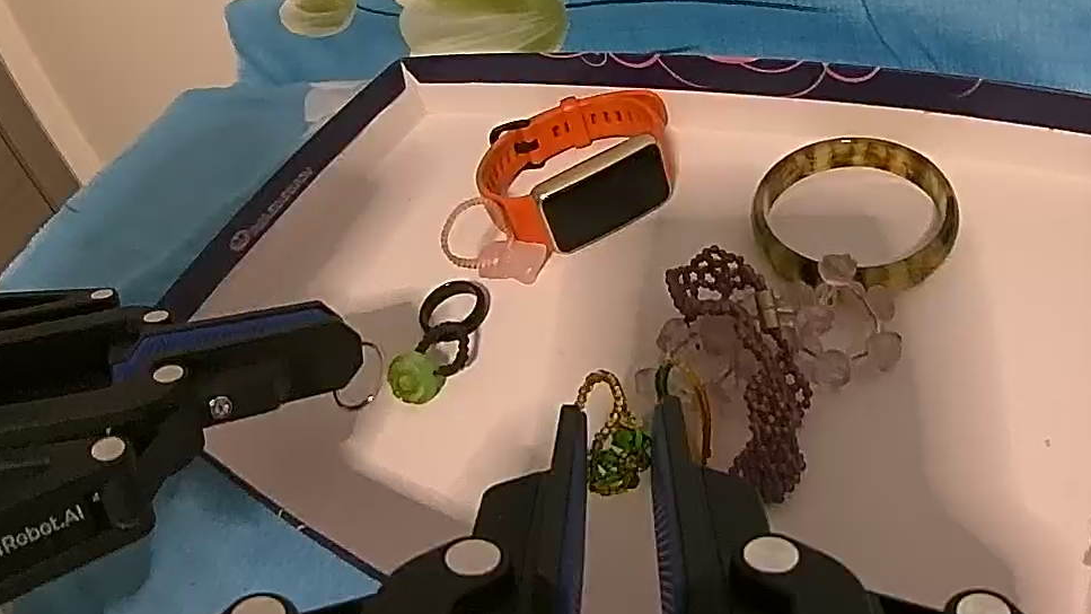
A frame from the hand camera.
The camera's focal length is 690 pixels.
What's the distance between the orange watch at x=618, y=184 and the tray at x=1032, y=454, in millimeters? Reply in plain English.
Answer: The 3D distance between the orange watch at x=618, y=184 and the tray at x=1032, y=454 comes to 140 millimeters.
The orange watch at x=618, y=184 — how wide is it in reality, in millimeters? Reply in plain English.
Answer: Edge to edge, the orange watch at x=618, y=184 spans 60 millimeters.
whats closer to the camera the tray at x=1032, y=454 or the orange watch at x=618, y=184
Reply in plain English.
Answer: Of the tray at x=1032, y=454 and the orange watch at x=618, y=184, the shallower in depth is the tray.
